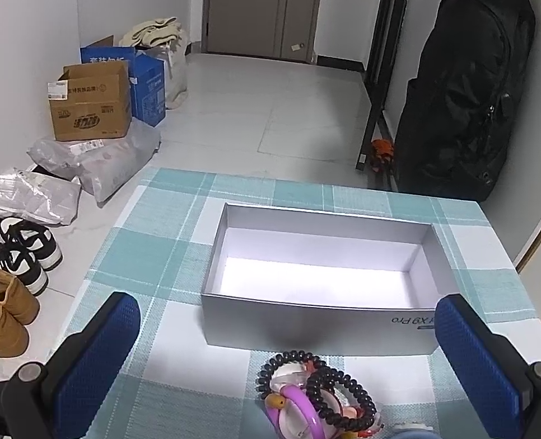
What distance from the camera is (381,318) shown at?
0.675 ft

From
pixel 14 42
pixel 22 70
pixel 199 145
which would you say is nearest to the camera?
pixel 14 42

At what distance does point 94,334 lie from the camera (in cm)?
7.9

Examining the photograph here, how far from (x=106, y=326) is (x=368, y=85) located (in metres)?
2.21

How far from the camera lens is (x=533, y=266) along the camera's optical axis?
0.46 metres

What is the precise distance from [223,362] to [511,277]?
11.92 inches

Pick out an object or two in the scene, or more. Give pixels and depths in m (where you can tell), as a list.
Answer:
- open grey box (319, 276): 0.297 m
- purple bangle (306, 426)
- teal checked tablecloth (152, 244): 0.308 m
- black backpack (460, 88): 0.445 m

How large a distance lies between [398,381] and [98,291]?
246mm

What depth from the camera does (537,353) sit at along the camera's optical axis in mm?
227

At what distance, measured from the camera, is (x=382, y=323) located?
0.686ft

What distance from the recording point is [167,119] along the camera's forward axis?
4.642ft

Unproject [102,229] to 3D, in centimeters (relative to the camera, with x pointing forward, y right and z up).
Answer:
(88.5, -46.9, -3.1)

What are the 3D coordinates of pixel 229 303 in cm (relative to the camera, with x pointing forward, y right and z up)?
(20.4, -2.5, -5.1)

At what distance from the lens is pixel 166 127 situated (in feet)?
4.48

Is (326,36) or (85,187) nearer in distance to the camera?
(85,187)

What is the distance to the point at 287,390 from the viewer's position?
170mm

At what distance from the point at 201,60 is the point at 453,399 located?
2385mm

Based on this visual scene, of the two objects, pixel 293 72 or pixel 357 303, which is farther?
pixel 293 72
